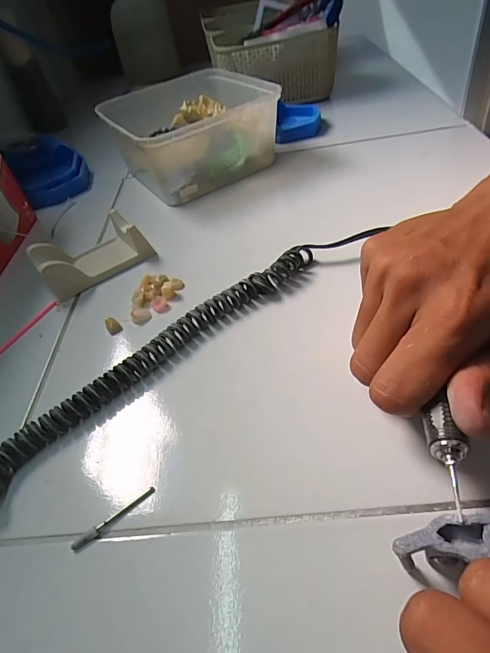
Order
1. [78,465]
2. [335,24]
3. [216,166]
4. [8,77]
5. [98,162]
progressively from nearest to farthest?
[78,465] < [216,166] < [335,24] < [8,77] < [98,162]

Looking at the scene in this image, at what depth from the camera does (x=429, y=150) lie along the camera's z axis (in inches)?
16.58

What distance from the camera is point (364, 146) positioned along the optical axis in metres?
0.448

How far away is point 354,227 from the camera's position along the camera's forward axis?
0.434m

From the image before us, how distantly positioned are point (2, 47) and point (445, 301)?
667 mm

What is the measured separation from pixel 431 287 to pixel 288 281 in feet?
0.443

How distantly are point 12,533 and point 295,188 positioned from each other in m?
0.376

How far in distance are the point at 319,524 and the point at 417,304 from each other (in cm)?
11.2

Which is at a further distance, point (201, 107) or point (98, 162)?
point (98, 162)

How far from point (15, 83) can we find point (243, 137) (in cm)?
40.7

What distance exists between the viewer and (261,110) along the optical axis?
40.8 cm

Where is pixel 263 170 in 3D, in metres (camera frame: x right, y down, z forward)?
(0.020, -0.169, 0.441)

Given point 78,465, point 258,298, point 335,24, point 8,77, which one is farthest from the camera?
point 8,77

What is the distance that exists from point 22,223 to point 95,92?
48.5cm

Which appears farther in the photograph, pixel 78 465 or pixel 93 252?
pixel 93 252

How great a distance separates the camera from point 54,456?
23.3 centimetres

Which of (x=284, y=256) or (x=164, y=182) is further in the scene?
(x=164, y=182)

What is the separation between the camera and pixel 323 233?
1.437ft

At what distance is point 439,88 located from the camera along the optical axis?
2345 mm

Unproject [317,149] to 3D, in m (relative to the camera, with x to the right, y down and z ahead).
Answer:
(0.082, -0.202, 0.463)

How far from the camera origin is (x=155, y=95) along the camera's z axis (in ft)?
1.568

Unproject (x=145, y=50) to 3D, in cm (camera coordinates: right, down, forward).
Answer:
(-18.1, -50.1, 73.5)

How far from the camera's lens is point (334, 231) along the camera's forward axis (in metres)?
0.437
